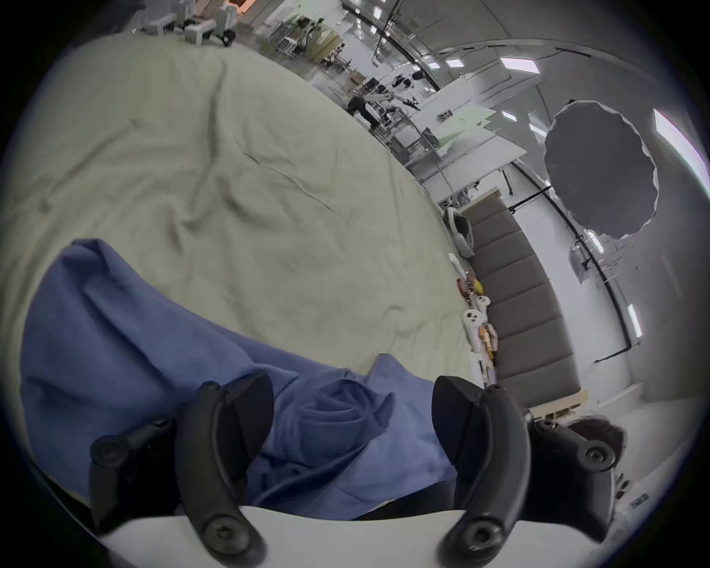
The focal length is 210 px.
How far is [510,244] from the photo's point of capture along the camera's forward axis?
0.83m

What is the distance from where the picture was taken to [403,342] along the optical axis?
27.7 centimetres

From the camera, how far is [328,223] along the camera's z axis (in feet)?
0.86

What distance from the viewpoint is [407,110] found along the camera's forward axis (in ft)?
10.09

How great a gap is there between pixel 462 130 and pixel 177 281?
4.18 meters

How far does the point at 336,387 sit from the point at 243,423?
0.10 metres

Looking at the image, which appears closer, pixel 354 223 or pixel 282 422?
pixel 282 422

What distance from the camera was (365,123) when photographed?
264.6 centimetres

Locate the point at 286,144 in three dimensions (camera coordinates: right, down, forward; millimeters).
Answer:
(-106, -217, 265)

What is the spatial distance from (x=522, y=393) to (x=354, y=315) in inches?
32.57

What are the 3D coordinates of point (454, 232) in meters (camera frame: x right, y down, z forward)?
(0.458, -0.242, 0.886)

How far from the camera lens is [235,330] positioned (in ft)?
0.42

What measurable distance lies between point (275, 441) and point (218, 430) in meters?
0.08

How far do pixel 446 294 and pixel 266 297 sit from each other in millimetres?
474

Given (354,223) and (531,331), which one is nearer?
(354,223)

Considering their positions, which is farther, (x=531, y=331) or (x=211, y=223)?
(x=531, y=331)

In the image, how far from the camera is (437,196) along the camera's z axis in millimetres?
2731

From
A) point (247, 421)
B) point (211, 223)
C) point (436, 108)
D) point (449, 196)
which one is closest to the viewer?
point (247, 421)

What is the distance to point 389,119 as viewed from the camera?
3491 millimetres

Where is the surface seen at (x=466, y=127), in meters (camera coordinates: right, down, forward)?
(1.944, -2.748, 2.642)

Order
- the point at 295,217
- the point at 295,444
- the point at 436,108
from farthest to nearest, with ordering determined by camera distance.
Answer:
the point at 436,108, the point at 295,217, the point at 295,444

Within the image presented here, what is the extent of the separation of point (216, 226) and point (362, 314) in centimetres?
17.5

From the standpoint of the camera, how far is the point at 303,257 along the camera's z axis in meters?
0.21
